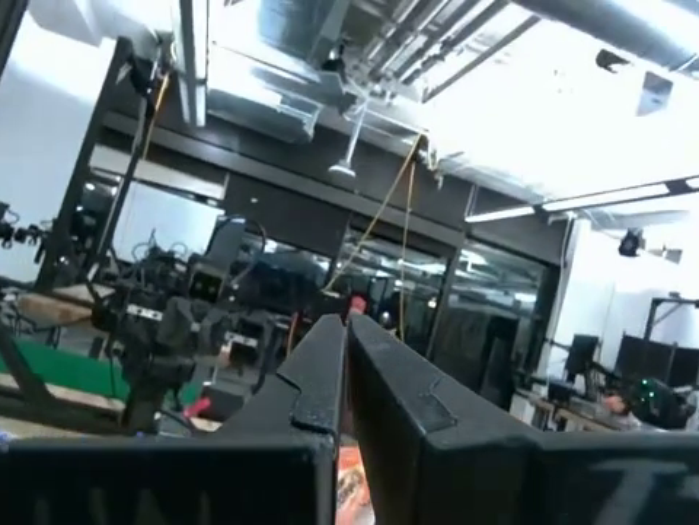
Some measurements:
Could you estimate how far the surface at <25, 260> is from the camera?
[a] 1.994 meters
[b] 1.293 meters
a
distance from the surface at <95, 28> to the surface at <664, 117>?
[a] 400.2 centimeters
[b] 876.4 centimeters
a
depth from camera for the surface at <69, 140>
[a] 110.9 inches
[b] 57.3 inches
a
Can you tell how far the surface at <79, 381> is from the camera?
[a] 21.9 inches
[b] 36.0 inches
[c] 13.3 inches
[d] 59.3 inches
d
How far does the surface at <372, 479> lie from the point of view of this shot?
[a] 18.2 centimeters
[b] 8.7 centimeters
b
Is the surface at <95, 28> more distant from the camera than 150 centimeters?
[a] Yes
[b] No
a
